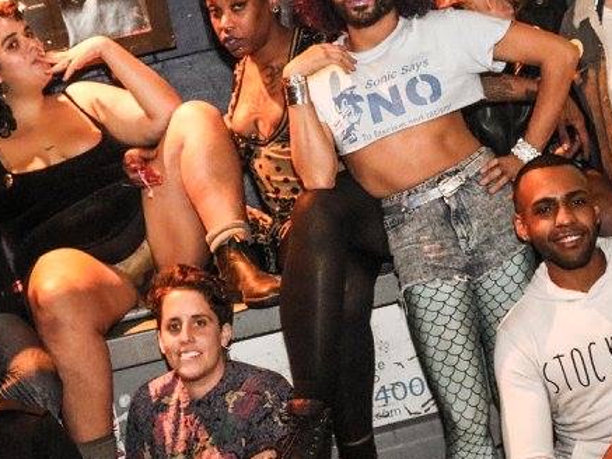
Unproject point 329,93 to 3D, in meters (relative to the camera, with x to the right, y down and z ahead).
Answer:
(0.09, -0.54, 4.37)

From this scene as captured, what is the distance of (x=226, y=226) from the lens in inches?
179

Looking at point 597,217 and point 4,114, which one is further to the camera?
point 4,114

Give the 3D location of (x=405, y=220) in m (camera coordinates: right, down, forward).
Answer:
(0.38, -0.03, 4.27)

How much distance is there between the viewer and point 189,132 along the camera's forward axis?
4.71m

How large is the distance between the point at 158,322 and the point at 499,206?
1375 mm

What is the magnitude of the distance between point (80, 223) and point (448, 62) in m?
1.74

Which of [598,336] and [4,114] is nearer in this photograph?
[598,336]

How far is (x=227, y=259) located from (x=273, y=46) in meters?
1.04

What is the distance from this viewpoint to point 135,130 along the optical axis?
16.3 feet

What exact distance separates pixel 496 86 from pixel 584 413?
4.71 feet

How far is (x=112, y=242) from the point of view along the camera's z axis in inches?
191

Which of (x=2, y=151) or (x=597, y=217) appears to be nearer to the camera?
(x=597, y=217)

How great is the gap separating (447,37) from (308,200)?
2.84 feet

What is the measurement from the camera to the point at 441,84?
4.33m

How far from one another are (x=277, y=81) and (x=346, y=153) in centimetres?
67

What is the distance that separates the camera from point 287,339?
162 inches

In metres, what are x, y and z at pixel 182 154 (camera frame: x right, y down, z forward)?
(-0.53, -0.32, 4.71)

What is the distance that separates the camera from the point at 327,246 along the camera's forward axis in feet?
13.5

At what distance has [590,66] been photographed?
4.59m

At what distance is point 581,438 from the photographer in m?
3.87
